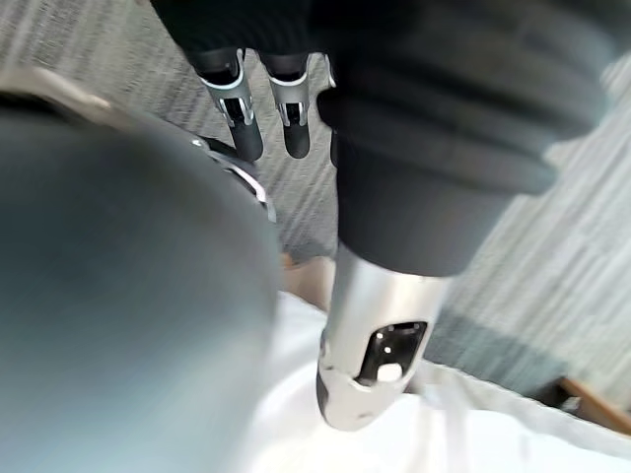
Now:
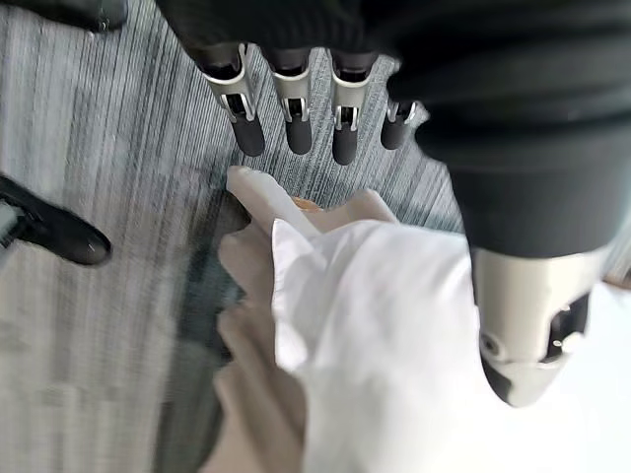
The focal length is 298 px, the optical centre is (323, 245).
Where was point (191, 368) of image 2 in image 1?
hidden
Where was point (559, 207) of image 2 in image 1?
on the gripper
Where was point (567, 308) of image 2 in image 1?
on the gripper
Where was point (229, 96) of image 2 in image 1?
on the gripper
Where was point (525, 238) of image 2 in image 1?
on the gripper
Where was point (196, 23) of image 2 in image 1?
on the gripper
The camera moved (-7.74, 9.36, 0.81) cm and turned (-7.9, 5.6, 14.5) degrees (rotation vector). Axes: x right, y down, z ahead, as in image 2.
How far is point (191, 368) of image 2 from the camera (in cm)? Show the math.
Match in image 1: hidden, so can't triangulate
Estimated depth ≈ 75.3 cm
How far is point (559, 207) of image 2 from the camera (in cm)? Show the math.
Match in image 1: it moves with the camera, so can't triangulate
Estimated depth ≈ 6.1 cm
